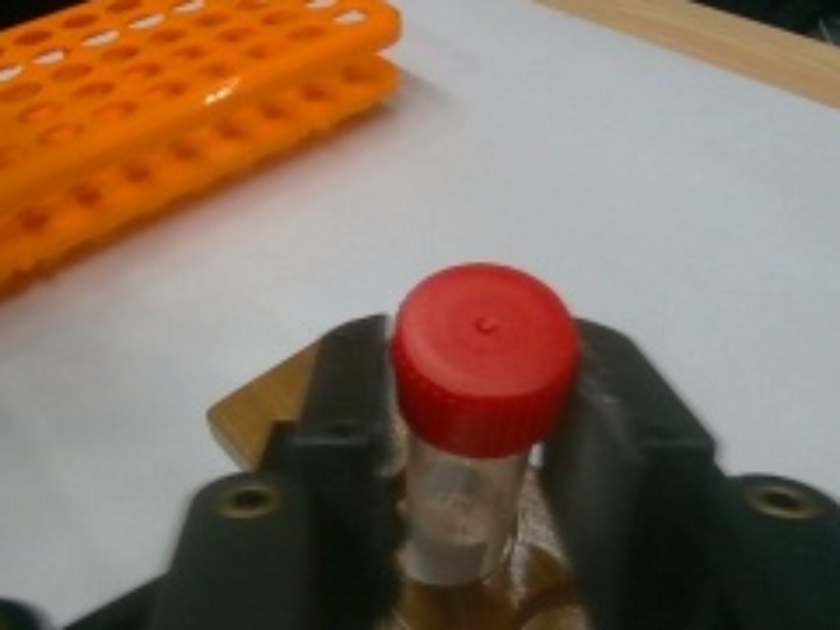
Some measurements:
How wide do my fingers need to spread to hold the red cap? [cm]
1.8

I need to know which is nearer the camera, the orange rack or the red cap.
red cap

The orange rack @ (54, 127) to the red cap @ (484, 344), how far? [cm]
26.5

